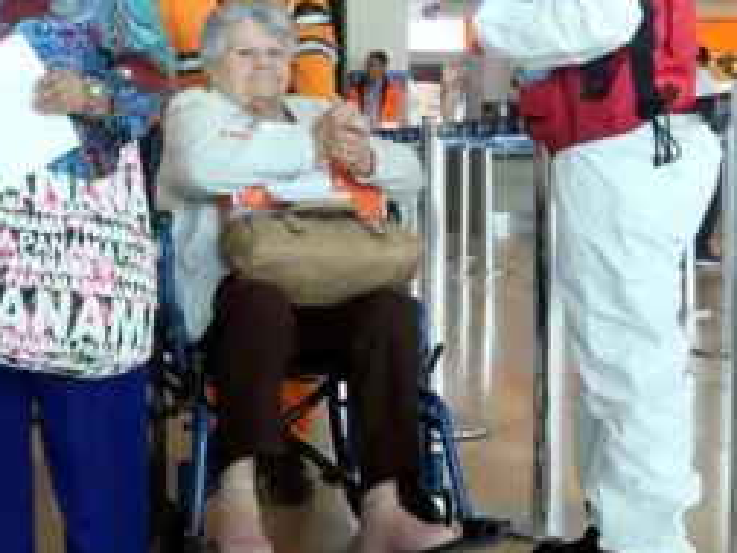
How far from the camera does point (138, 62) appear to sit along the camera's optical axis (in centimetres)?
233

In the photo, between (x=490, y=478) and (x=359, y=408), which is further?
(x=490, y=478)

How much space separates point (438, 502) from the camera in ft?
9.67

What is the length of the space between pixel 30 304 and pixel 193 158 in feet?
2.29

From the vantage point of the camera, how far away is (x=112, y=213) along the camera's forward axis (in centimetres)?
229

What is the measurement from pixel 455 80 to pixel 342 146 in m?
19.9

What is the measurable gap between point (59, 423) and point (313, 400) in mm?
691

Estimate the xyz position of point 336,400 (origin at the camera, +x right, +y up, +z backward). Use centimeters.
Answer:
(-7, -26, -313)

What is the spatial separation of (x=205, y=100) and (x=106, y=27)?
22.5 inches

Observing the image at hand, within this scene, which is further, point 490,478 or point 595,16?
point 490,478

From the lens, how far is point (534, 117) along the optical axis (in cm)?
260

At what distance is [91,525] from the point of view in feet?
7.78

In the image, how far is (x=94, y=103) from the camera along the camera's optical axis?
7.33 ft

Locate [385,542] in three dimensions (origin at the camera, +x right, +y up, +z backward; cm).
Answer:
(3, -48, -266)

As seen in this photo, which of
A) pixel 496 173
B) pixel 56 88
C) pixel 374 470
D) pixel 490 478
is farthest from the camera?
pixel 496 173

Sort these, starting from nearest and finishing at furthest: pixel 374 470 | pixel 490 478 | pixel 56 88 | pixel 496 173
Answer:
pixel 56 88, pixel 374 470, pixel 490 478, pixel 496 173

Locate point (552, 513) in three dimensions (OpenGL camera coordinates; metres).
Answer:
(0.38, -0.50, -3.15)

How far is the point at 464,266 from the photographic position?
9.72 metres

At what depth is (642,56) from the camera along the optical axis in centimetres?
245

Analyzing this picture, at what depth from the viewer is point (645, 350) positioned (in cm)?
250

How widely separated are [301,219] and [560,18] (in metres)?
0.64

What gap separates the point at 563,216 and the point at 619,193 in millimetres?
150

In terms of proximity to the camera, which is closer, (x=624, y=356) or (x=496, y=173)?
(x=624, y=356)
